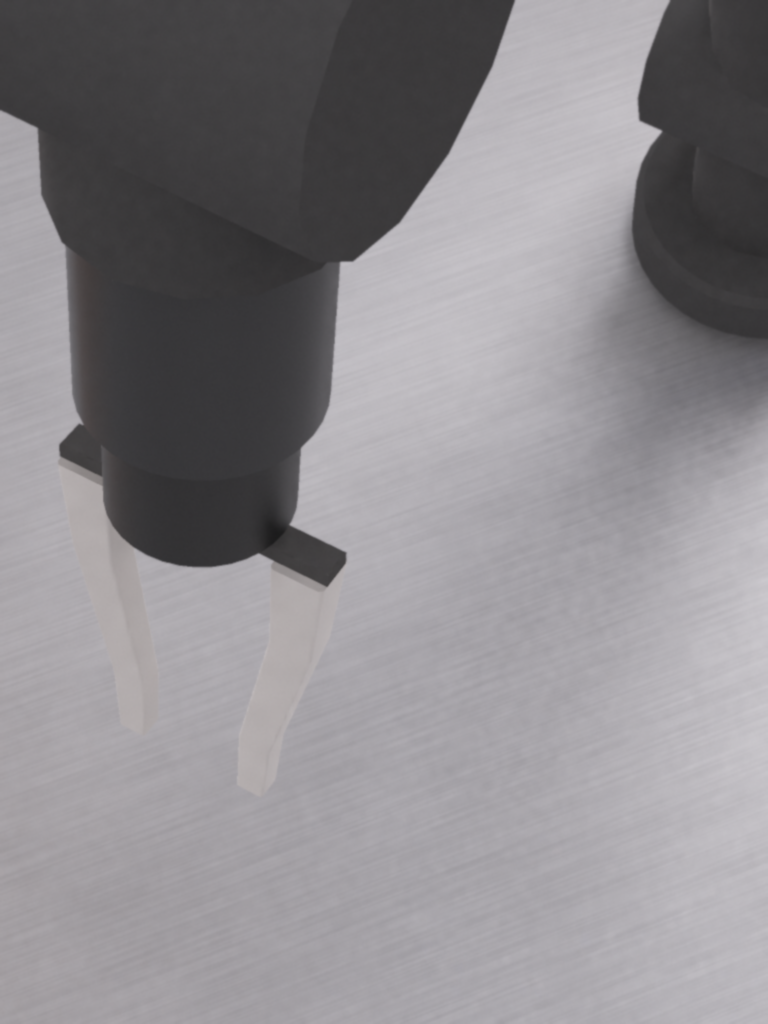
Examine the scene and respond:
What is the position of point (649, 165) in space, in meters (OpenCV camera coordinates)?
(0.138, -0.180, 1.229)

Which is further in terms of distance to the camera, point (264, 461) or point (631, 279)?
point (631, 279)

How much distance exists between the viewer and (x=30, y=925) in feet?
3.550

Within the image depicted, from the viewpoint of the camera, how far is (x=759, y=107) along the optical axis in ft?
3.573

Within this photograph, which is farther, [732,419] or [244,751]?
[732,419]

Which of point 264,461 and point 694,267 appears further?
point 694,267

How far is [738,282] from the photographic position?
3.916 ft

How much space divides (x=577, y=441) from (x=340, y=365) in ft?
0.423

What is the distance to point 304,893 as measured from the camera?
42.73 inches

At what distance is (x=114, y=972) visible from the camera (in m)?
1.070

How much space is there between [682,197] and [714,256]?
0.039 meters

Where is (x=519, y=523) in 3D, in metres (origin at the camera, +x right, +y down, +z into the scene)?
(0.067, 0.006, 1.172)

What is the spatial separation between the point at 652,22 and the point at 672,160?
125mm

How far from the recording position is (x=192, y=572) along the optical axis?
3.821 feet

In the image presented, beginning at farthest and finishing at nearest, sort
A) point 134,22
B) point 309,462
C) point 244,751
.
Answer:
point 309,462 → point 244,751 → point 134,22

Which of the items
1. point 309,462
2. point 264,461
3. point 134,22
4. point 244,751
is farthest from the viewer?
point 309,462

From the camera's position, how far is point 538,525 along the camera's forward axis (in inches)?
46.12

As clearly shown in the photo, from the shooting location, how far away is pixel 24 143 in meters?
1.291

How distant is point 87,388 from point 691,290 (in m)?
0.637

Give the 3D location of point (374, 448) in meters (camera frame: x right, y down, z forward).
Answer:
(-0.005, -0.032, 1.195)

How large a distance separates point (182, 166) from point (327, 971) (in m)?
0.626

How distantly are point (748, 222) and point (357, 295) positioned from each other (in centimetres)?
20.7

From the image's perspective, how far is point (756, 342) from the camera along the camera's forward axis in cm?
121.8
